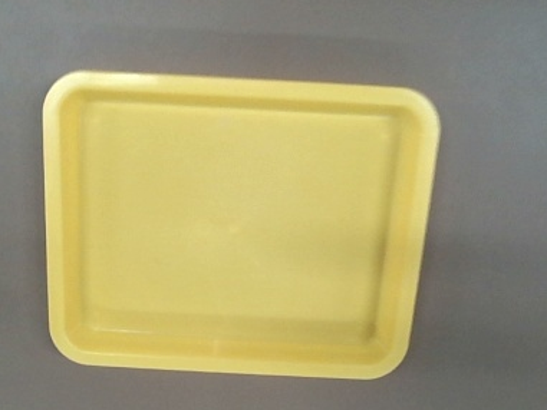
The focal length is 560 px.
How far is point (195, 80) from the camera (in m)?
0.461
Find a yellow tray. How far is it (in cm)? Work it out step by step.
Location: (236, 222)
Edge pixels: (46, 215), (422, 235)
Apparent size = sqrt((422 - 46)^2 + (235 - 215)^2) = 377 px
Real size ≈ 33.2 cm
Distance from the camera = focal length * real size / apparent size = 560 * 33.2 / 377 = 49.3 cm
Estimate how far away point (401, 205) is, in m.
0.498
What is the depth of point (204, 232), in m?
0.518
